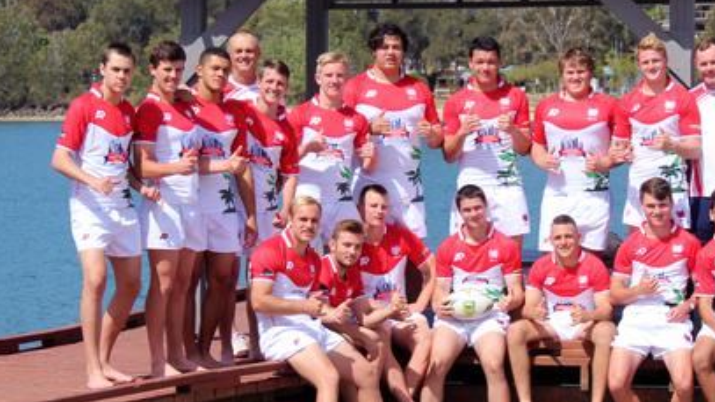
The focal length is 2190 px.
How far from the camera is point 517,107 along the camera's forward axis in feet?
42.5

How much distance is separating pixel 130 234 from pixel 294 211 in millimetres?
881

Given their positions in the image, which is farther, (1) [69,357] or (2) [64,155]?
(1) [69,357]

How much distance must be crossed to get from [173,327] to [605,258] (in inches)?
167

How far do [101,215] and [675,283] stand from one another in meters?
3.20

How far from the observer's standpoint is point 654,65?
12607mm

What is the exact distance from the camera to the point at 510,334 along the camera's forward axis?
12392 millimetres

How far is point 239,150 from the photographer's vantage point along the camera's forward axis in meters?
12.2

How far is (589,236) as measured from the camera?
12.9 m

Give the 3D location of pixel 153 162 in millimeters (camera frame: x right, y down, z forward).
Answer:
(-1094, -208, 11761)

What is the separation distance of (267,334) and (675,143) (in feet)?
8.54

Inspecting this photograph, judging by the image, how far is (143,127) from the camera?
38.7ft

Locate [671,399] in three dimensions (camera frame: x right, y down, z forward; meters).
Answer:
(1.81, 1.15, 12.63)

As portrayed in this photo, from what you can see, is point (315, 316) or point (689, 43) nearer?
point (315, 316)

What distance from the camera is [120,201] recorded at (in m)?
11.5

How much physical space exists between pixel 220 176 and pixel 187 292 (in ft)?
2.30

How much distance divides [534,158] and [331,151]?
1.19 m

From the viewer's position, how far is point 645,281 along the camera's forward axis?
12.1 metres

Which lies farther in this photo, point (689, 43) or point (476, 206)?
point (689, 43)

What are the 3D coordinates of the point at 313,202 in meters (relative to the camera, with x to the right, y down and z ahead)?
(-0.23, 0.01, 11.67)

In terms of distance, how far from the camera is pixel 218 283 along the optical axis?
12420 millimetres
